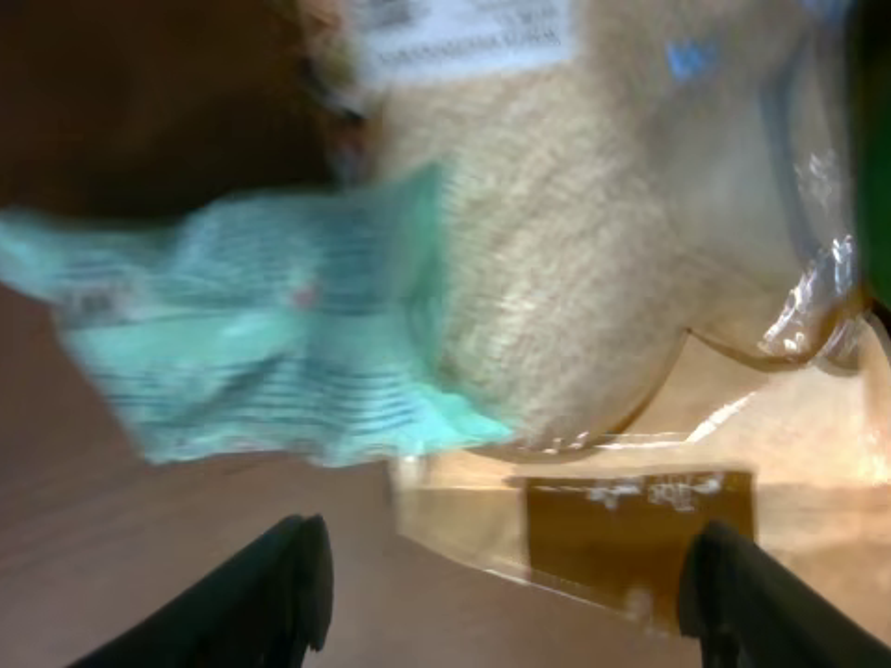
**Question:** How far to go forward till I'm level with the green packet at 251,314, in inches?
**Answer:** Only counting the approach direction, the green packet at 251,314 is forward of the fingertip plane by 2.5 in.

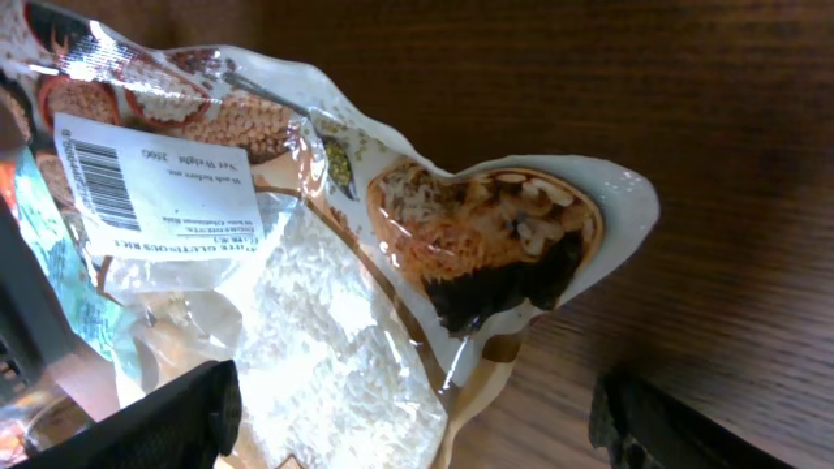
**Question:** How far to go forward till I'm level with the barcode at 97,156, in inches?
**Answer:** Only counting the approach direction, the barcode at 97,156 is forward of the fingertip plane by 1.0 in.

